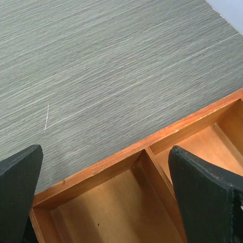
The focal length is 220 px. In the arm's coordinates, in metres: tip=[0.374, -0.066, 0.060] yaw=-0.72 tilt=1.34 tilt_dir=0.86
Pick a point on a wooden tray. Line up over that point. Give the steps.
Wooden tray: pixel (199, 119)
Spot straight below the gripper: (106, 168)
Offset right in the picture: about 0.069 m
Offset up in the picture: about 0.022 m
Picture right, in the arm's axes = (cos(yaw), sin(yaw)) = (cos(-0.72), sin(-0.72)) = (0.752, -0.659)
Picture up, in the arm's axes = (-sin(yaw), cos(yaw)) = (0.659, 0.752)
Move = offset right * picture right + offset up * picture up = 0.069 * (0.752, -0.659) + 0.022 * (0.659, 0.752) = (0.066, -0.029) m
New position = tip + move = (0.374, -0.066) + (0.066, -0.029) = (0.440, -0.095) m
Length of the move = sqrt(0.066^2 + (-0.029)^2) = 0.072 m
Lined up already (within 0.02 m)? 0.072 >= 0.02, so no
